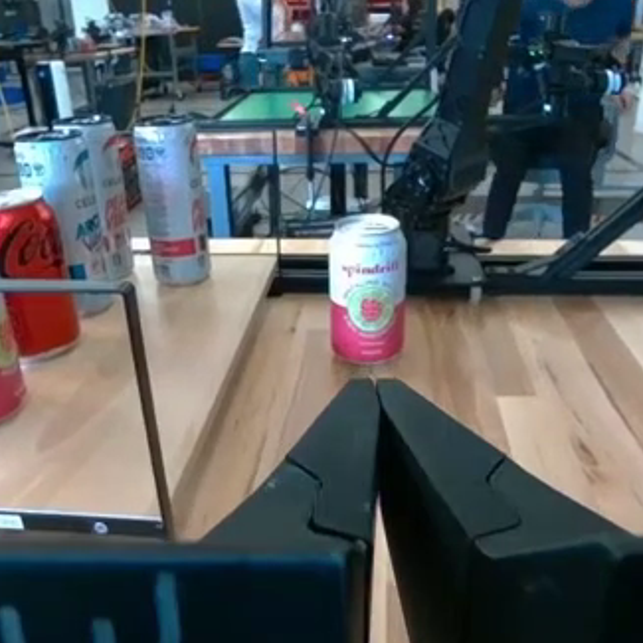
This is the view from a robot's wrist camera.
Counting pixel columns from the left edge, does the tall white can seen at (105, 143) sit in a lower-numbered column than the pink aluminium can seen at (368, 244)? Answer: yes
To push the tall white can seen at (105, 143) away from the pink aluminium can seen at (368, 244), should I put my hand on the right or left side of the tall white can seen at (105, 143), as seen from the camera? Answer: right
